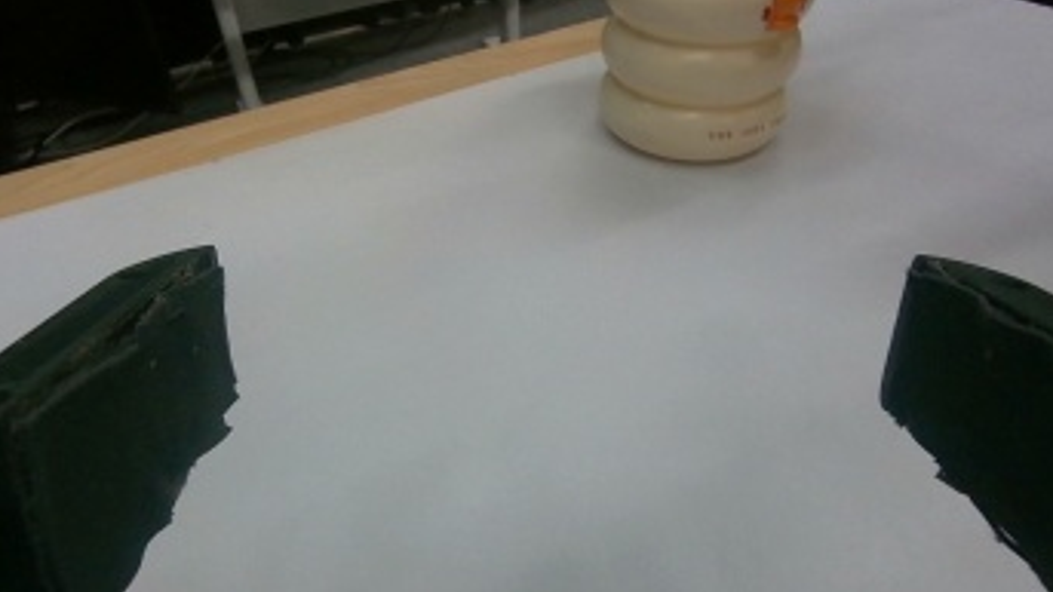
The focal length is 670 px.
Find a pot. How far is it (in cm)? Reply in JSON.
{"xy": [695, 53], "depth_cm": 31.8}
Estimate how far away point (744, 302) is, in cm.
27.3
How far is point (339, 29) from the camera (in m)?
2.144
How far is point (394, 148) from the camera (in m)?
0.385
